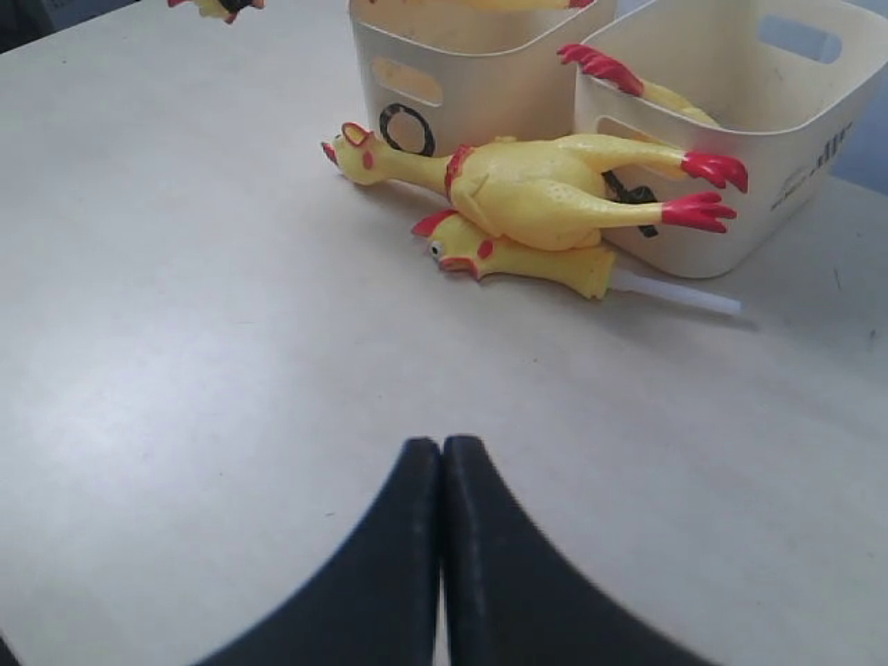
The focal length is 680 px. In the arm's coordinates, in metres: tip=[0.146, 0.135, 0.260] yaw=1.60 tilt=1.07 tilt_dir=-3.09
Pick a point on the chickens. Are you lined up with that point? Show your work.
Chickens: at (555, 186)
Going straight down, the gripper lands: below the image
Error right in the image ≈ 0.075 m
Error up in the image ≈ 0.322 m
Image right, in the arm's axes = (cos(yaw), sin(yaw)) = (cos(1.60), sin(1.60)) = (-0.029, 1.000)
Image up, in the arm's axes = (-sin(yaw), cos(yaw)) = (-1.000, -0.029)
Move = error right × image right + error up × image up = 0.075 × (-0.029, 1.000) + 0.322 × (-1.000, -0.029) = (-0.324, 0.066) m
Goal = tip + move = (0.146, 0.135) + (-0.324, 0.066) = (-0.178, 0.201) m
Distance to move = √((-0.324)² + 0.066²) = 0.331 m
Lined up (within 0.02 m)? 0.331 ≥ 0.02, so no
